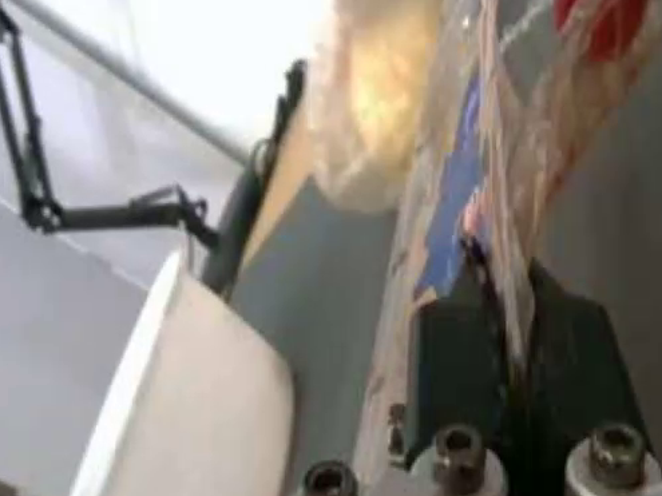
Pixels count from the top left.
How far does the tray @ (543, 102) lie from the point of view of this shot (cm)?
14.8 centimetres
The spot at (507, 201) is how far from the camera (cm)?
13.4 centimetres
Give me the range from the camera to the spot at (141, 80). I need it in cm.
108.2 centimetres
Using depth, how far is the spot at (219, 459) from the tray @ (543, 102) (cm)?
26.0 centimetres
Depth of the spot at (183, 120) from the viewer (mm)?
1107 millimetres
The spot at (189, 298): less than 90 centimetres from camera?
yes
